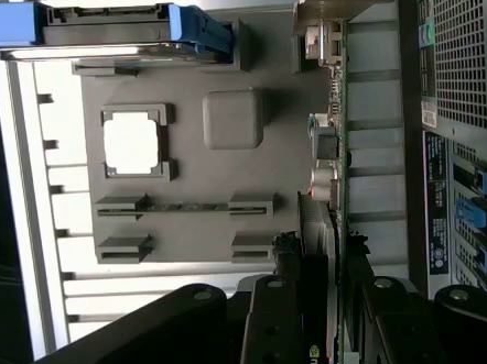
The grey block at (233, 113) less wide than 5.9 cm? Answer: Yes
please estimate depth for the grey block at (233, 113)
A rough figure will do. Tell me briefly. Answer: From where the picture was taken, the grey block at (233, 113) is about 0.22 m away.
